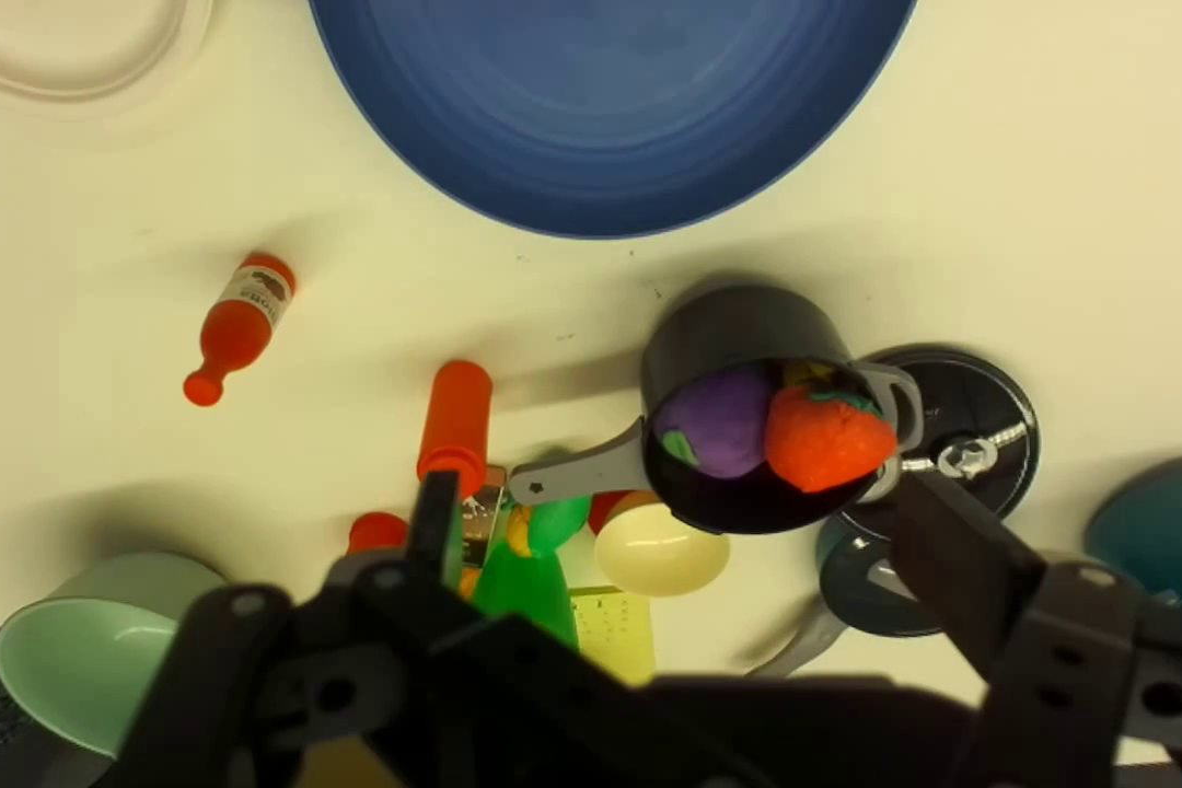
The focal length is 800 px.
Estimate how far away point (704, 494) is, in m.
0.430
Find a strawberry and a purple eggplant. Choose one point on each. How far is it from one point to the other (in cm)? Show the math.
Strawberry: pixel (825, 439), depth ≈ 35.7 cm
Purple eggplant: pixel (721, 420), depth ≈ 38.5 cm
Gap across the image ≈ 4.0 cm
Depth gap = 38.5 − 35.7 = 2.8 cm
Distance = √(gap across the image² + depth gap²) = √(4.0² + 2.8²) = 4.9 cm
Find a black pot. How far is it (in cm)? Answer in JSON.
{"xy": [745, 319], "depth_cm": 38.6}
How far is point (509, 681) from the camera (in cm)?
8.7
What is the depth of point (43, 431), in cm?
52.1
